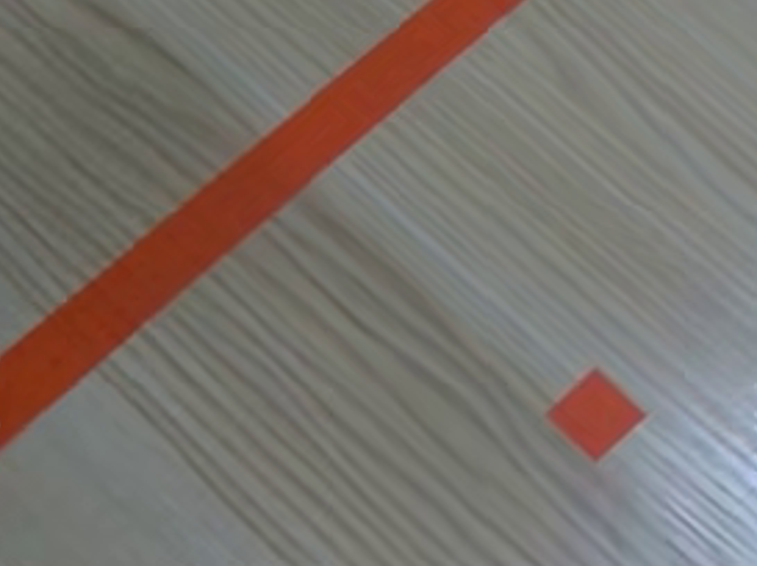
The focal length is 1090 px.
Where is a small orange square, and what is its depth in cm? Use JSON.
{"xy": [594, 414], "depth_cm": 30.0}
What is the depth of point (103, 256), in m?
0.302
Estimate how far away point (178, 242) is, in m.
0.305
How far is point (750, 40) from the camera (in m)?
0.346
